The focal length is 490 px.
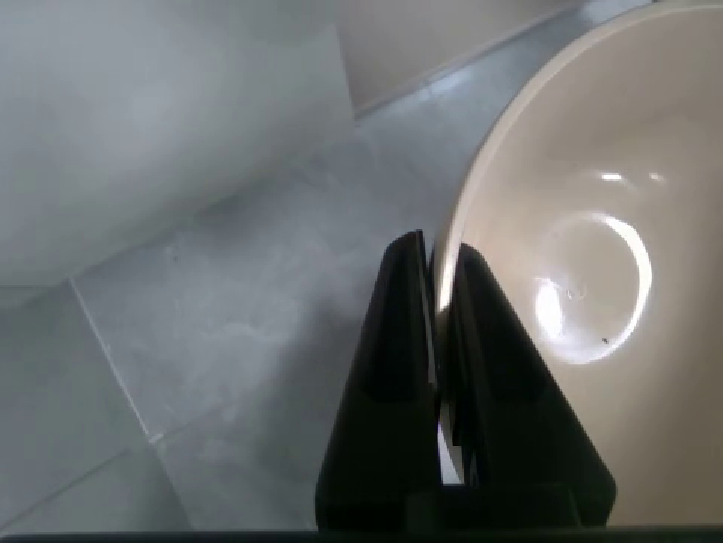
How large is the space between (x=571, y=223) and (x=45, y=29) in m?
0.252

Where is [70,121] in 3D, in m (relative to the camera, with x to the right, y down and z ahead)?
(-0.180, -0.093, 0.316)

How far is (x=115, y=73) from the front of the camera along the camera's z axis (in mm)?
291

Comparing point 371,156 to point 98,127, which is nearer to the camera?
point 98,127

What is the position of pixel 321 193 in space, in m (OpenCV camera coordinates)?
(-0.054, -0.105, 0.675)

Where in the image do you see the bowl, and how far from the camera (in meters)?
[624,272], 0.151 meters

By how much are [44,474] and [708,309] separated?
58.4 centimetres

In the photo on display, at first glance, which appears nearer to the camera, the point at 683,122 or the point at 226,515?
the point at 683,122

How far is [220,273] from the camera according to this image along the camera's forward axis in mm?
674

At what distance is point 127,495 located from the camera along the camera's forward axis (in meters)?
0.594

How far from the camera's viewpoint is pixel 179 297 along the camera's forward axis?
0.674m

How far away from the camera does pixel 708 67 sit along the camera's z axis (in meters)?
0.117

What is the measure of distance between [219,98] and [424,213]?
1.173 feet

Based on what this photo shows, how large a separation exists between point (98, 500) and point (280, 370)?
0.809ft

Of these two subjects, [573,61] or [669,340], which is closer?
[573,61]

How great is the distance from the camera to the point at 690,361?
0.482 ft

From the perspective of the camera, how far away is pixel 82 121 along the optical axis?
321mm

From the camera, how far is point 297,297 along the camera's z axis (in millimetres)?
673
